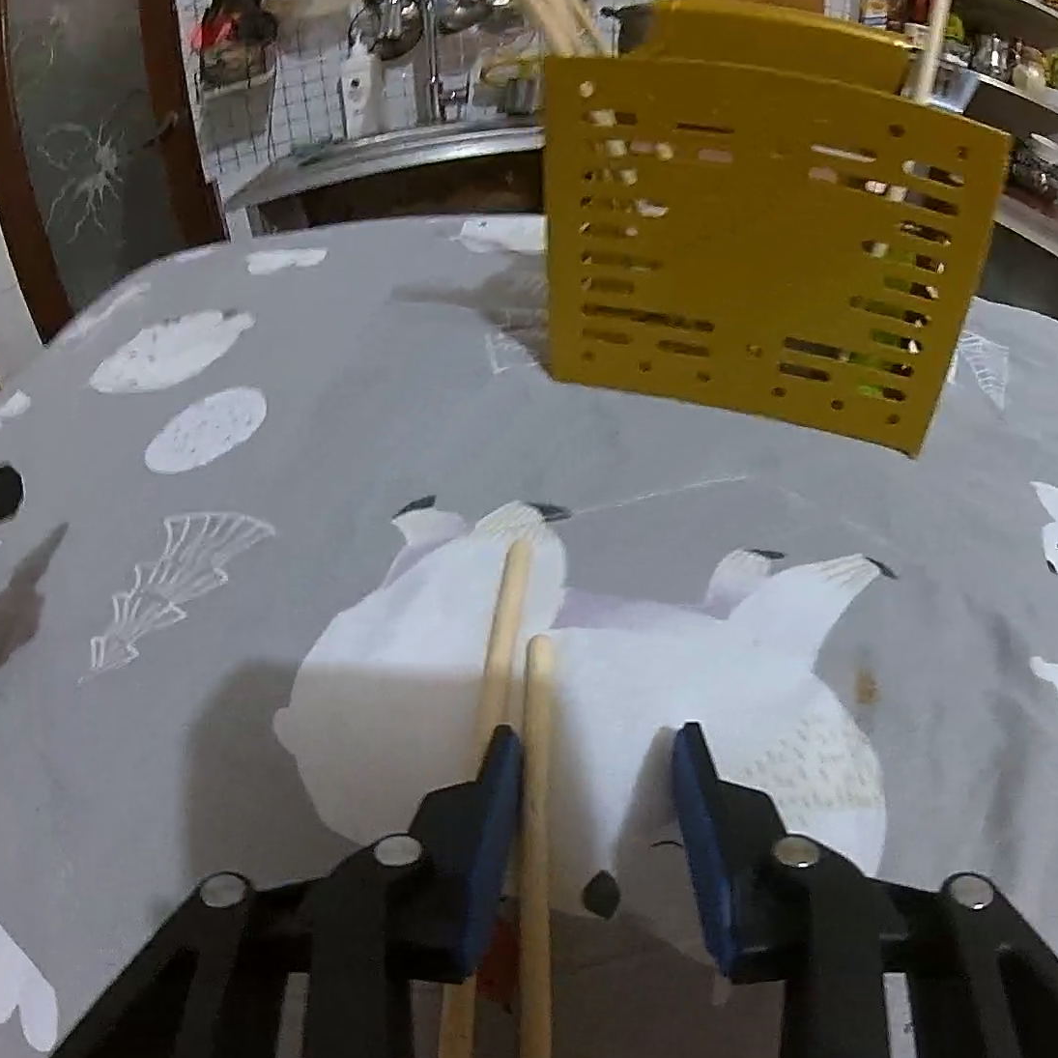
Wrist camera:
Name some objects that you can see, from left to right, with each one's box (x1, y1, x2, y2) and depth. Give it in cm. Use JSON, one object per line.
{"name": "metal sink", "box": [226, 116, 543, 211], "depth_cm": 70.8}
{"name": "yellow plastic basket", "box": [545, 0, 1009, 455], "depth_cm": 16.0}

